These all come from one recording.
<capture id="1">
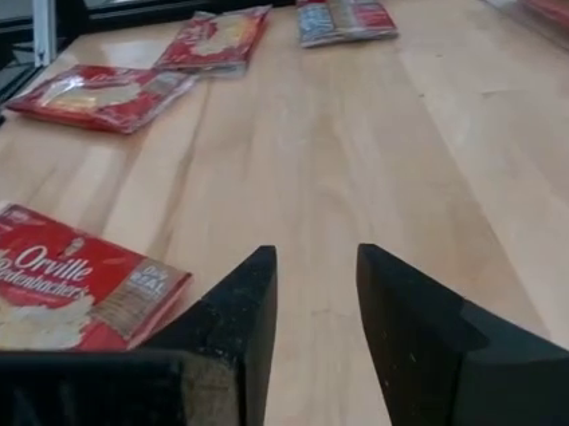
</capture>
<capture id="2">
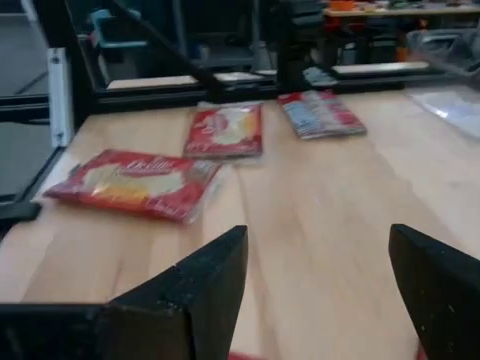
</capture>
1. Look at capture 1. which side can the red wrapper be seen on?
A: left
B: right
A
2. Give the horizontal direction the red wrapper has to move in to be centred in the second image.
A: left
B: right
B
